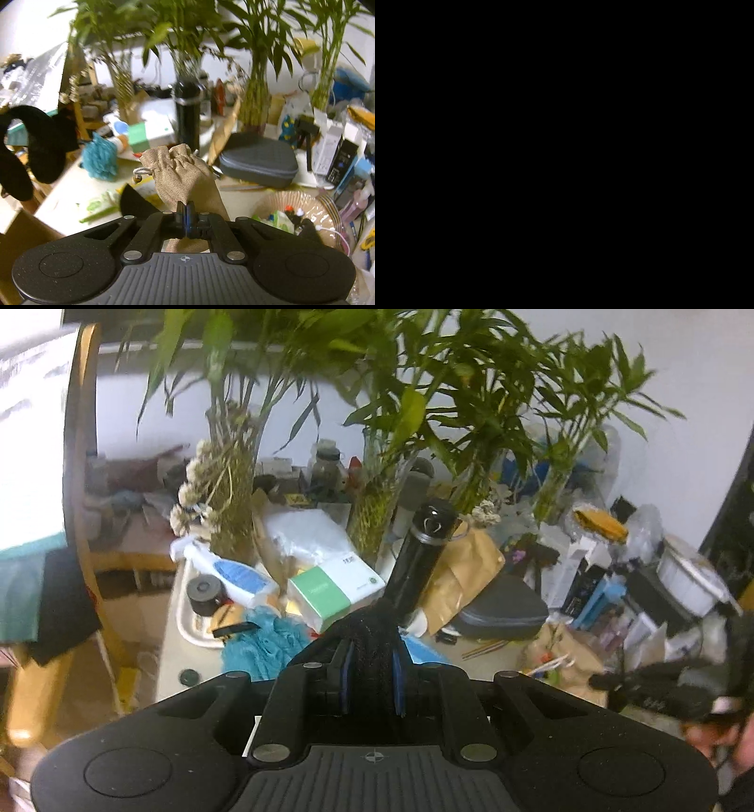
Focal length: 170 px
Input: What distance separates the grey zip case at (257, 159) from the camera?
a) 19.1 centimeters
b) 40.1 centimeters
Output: b)
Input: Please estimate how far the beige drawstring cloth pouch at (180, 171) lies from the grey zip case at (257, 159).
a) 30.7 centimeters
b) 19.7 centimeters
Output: a)
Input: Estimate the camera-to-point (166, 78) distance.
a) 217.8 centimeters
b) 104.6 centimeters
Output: b)
